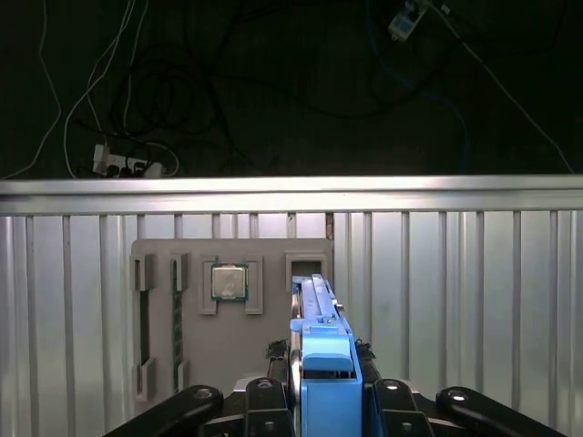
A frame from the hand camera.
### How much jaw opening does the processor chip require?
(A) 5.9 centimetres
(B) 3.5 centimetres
B

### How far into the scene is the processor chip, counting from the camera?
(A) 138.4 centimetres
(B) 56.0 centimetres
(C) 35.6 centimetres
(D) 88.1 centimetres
C

